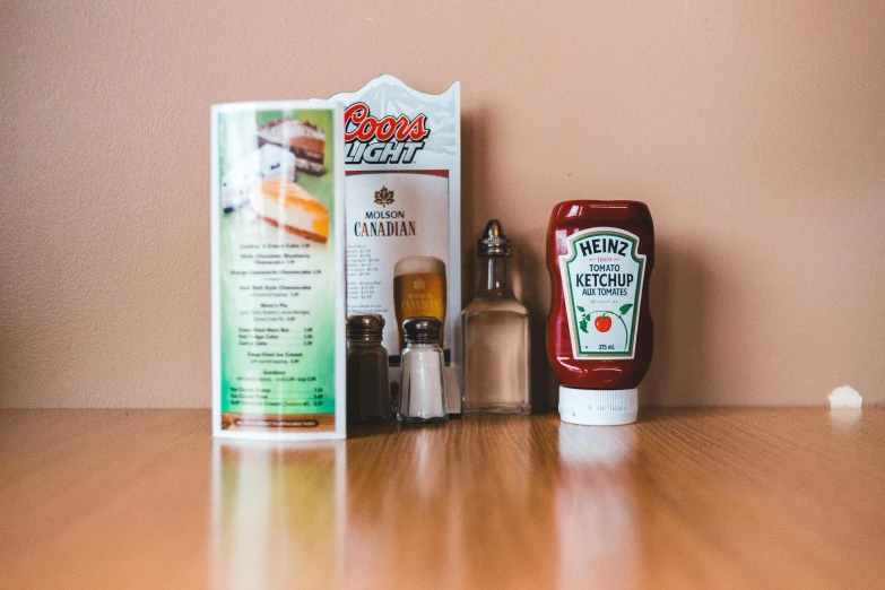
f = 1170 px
If I'm looking through this camera, how far away is the white bottle cap seen at (598,406)? Roughly is fine. Say it as you would aloud.
Ninety-two centimetres.
In the real world, how wide is the dessert menu card? Roughly is fine. Say it as you would aloud.
Nine centimetres.
I need the width of the bottle of ketchup seen at (599,307). Roughly is fine. Say it as you would aloud.
Eight centimetres.
Any idea how far the bottle of ketchup seen at (599,307) is from the salt shaker seen at (422,373)? Roughly is fine. Say it as you would aloud.
Fifteen centimetres.
Which of the two, the white bottle cap seen at (598,406) or the bottle of ketchup seen at (599,307), is bigger when measured along its longest axis?
The bottle of ketchup.
What is the longest measurement of the salt shaker seen at (422,373)? Roughly is fine. Say it as you would aloud.
Eight centimetres.
